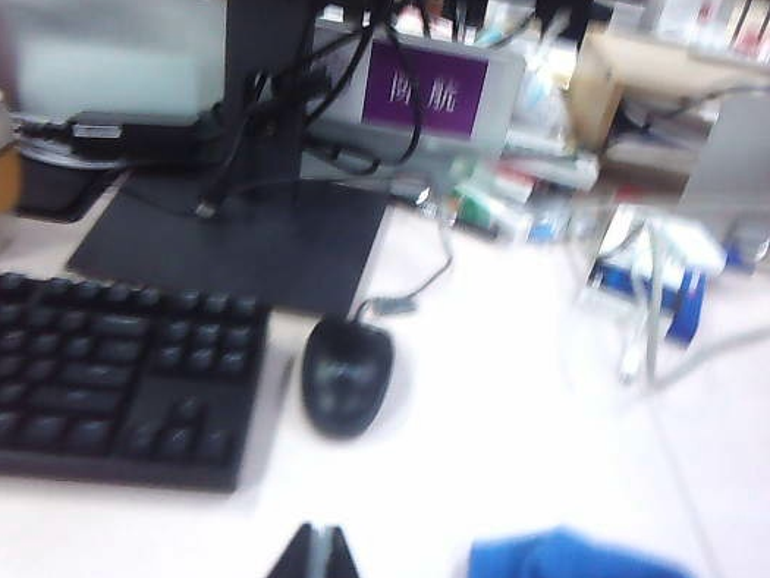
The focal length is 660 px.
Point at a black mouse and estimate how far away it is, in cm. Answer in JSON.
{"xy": [348, 354], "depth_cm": 44.1}
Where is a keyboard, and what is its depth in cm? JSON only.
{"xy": [57, 379], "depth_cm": 38.6}
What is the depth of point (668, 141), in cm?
73.1
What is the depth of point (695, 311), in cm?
57.1
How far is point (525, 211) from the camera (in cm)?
69.9
